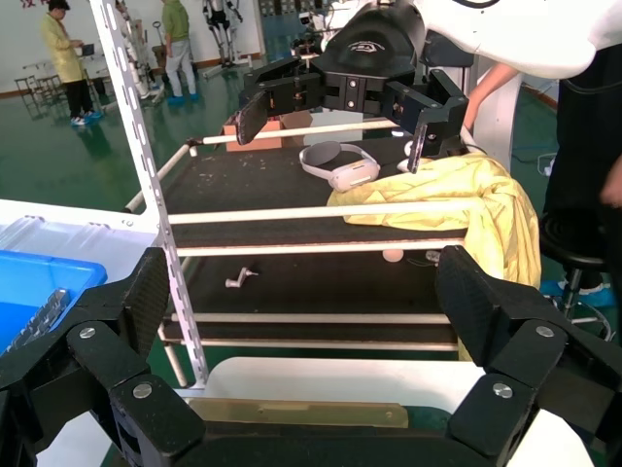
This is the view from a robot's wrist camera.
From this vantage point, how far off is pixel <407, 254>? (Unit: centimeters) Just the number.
180.6

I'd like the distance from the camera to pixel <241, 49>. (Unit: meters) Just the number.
6.124

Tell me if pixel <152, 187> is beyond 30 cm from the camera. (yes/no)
Yes

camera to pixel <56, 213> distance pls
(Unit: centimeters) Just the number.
69.2

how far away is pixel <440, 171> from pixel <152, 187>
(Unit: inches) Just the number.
33.7

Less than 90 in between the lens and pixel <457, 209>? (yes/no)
Yes

